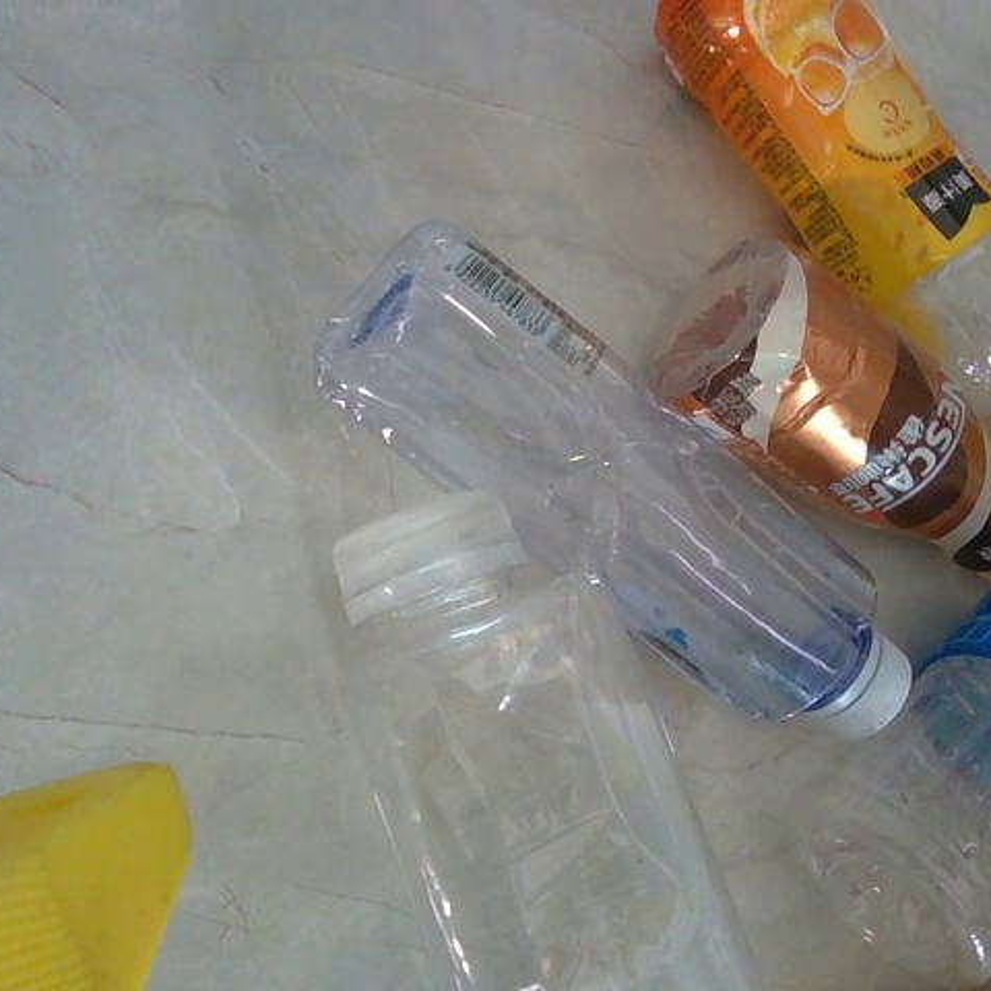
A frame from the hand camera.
Suppose a robot must pull the orange juice bottle at (806, 83), not push it, so it ends up further off-centre in the image. Which side of the orange juice bottle at (806, 83) should the gripper hold, right or left?
Right.
In top-left-origin pixel coordinates, is the y of the orange juice bottle at (806, 83) minus the y of the white cap at (446, 541) negative or positive?
Negative.
To bring the white cap at (446, 541) into the middle of the view after focusing on the orange juice bottle at (806, 83), should I tell the operator to pan right or left?
Left.
If pixel size alone were used to judge real size, would that method overestimate or underestimate the orange juice bottle at (806, 83) relative to the white cap at (446, 541)?
Underestimate.
